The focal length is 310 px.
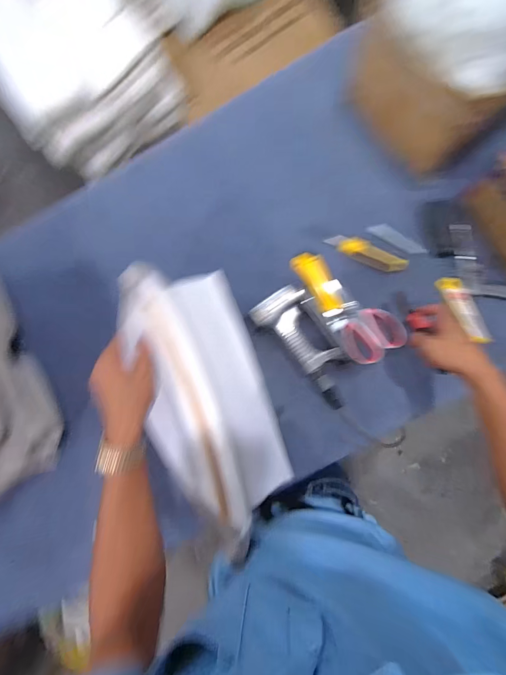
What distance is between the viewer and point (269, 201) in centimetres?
86.2

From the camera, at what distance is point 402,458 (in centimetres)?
132.8

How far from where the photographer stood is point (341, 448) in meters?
0.651

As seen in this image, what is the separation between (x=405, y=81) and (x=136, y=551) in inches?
30.15

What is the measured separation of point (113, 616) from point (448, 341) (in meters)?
0.538

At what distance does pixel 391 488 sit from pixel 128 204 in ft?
4.592

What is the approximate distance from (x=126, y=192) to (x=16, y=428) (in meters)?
0.523

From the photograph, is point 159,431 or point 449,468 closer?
point 159,431

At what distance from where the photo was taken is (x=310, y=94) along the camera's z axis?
740mm

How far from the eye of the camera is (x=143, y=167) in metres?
0.712

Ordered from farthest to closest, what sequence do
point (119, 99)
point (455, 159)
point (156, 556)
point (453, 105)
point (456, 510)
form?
1. point (456, 510)
2. point (119, 99)
3. point (455, 159)
4. point (453, 105)
5. point (156, 556)

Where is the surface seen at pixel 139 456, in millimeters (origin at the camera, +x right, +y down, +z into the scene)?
(-139, 145, 383)

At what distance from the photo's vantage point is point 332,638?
22.5 centimetres

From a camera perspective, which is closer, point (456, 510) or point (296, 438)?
point (296, 438)

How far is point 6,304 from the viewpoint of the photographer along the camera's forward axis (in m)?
0.649

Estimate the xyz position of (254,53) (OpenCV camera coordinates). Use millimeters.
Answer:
(7, -1226, 1353)

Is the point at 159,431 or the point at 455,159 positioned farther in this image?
the point at 455,159

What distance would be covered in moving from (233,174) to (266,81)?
208mm

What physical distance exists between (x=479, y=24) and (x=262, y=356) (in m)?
0.576

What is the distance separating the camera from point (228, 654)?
0.236 metres

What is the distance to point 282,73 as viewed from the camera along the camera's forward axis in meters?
0.718

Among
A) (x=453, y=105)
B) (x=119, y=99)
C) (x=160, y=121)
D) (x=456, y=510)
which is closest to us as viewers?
(x=453, y=105)

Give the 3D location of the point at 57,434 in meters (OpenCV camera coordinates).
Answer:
(-0.388, 0.192, 0.622)
